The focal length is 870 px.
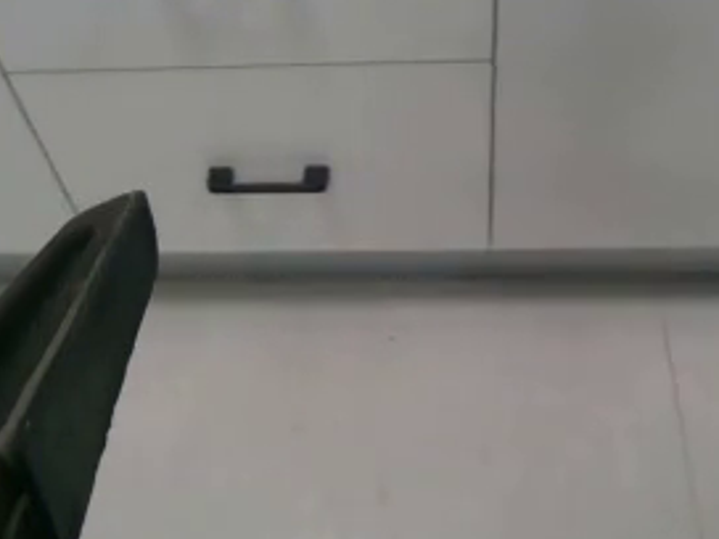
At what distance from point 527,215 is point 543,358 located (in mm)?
165

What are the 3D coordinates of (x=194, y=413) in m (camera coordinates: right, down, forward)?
(-0.161, 0.142, 0.868)

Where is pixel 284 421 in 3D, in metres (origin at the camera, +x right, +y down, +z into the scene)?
(-0.072, 0.148, 0.853)

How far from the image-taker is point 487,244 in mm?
818

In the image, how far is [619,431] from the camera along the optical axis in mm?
816

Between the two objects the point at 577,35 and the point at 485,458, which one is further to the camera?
the point at 485,458

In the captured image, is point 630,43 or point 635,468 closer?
point 630,43

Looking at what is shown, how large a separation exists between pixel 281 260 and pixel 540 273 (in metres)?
0.28

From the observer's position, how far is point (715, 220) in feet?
2.54

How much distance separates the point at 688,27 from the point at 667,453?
1.289 ft

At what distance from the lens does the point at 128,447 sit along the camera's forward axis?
0.85 m

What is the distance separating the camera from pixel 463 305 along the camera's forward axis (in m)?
0.92

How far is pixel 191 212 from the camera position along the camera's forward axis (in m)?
0.82

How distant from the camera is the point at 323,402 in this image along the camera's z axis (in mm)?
862

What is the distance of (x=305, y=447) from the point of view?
83.5 centimetres

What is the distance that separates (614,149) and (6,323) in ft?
2.19

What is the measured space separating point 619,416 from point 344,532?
0.28m

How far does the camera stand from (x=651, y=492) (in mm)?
776

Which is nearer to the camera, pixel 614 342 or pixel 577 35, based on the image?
pixel 577 35

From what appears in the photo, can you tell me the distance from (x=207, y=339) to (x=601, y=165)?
1.431 ft

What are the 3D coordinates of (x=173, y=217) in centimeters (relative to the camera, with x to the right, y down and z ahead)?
(-17.3, -4.6, 82.7)
